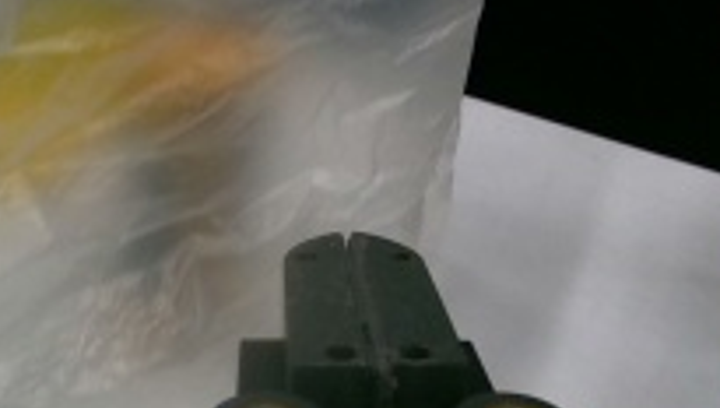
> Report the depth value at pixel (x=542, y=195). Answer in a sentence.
From the viewpoint of this photo, pixel (x=542, y=195) is 0.497 metres away.
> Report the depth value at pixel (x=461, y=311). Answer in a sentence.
From the viewpoint of this photo, pixel (x=461, y=311) is 0.376 metres away.
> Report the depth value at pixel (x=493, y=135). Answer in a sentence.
From the viewpoint of this photo, pixel (x=493, y=135) is 0.565 metres away.
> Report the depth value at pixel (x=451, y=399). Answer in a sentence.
From the viewpoint of this photo, pixel (x=451, y=399) is 0.083 metres away.
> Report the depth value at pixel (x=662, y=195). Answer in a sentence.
From the viewpoint of this photo, pixel (x=662, y=195) is 0.525 metres away.
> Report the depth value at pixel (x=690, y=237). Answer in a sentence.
From the viewpoint of this photo, pixel (x=690, y=237) is 0.478 metres away.
